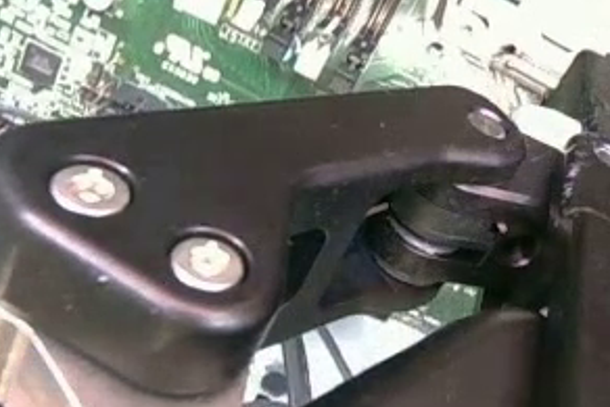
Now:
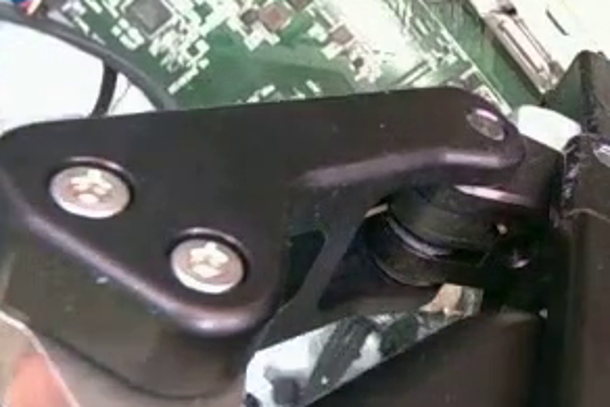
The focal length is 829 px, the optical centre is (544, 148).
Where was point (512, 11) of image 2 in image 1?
[512, 48]
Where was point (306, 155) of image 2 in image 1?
on the gripper
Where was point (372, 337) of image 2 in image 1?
hidden
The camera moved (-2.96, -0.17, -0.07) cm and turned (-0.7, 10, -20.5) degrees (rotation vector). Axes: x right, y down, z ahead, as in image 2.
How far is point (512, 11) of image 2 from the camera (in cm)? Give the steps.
Match in image 1: (512, 48)
Lens distortion: small
Without the rotation = (512, 48) rotated by (0.7, -10, 20.5) degrees = (408, 5)
Disparity in x = 408 - 512 = -104 px
Pixels from centre = 408 - 544 = -136 px
Depth = (focal length × move right - pixels from centre × move ahead) / disparity = (829 × (-2.96) - (-136) × (-0.07)) / (-104) = (-2453.84 - 9.52) / (-104) = -2463.36 / (-104) = 23.7 cm
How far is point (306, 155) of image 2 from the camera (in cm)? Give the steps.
Match in image 1: it moves with the camera, so can't triangulate
Depth ≈ 8.9 cm
